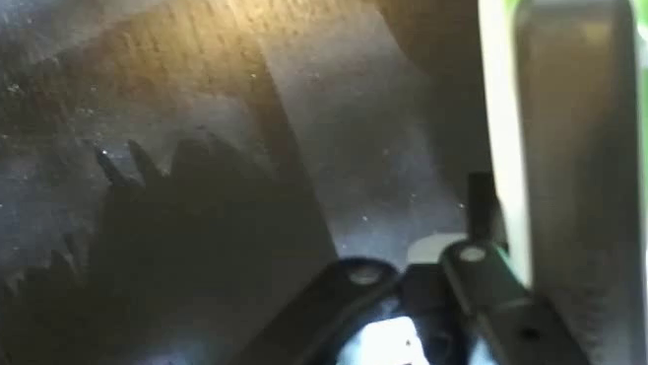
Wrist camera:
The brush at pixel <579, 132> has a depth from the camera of 13.4cm.
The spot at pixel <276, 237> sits 24.4cm from the camera.
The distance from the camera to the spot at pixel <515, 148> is 14.0cm.
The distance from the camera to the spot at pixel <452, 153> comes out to 21.2cm.
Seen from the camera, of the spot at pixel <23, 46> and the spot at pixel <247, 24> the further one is the spot at pixel <23, 46>.
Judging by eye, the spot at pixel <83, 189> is 27.4cm from the camera.
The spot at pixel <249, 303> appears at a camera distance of 25.4cm.
